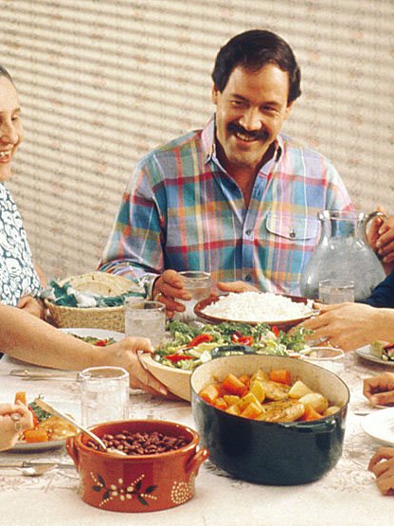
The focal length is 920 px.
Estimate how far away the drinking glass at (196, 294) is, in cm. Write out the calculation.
Edge pixels: (196, 271), (196, 319)
Actual size ≈ 11.7 cm
Size in pixels = 319 − 271 = 48 px
Depth = focal length × actual size ÷ size in pixels = 920 × 11.7 ÷ 48 = 224.2 cm
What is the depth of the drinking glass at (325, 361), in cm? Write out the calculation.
Edge pixels: (304, 351), (344, 370)
Actual size ≈ 8.3 cm
Size in pixels = √((344 − 304)² + (370 − 351)²) = 44 px
Depth = focal length × actual size ÷ size in pixels = 920 × 8.3 ÷ 44 = 173.5 cm
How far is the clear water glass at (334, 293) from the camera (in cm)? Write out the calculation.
Edge pixels: (318, 292), (355, 292)
Actual size ≈ 8.7 cm
Size in pixels = 355 − 318 = 37 px
Depth = focal length × actual size ÷ size in pixels = 920 × 8.7 ÷ 37 = 216.3 cm
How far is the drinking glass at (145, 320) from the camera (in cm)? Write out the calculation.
Edge pixels: (153, 301), (153, 347)
Actual size ≈ 9.7 cm
Size in pixels = 347 − 301 = 46 px
Depth = focal length × actual size ÷ size in pixels = 920 × 9.7 ÷ 46 = 194.0 cm
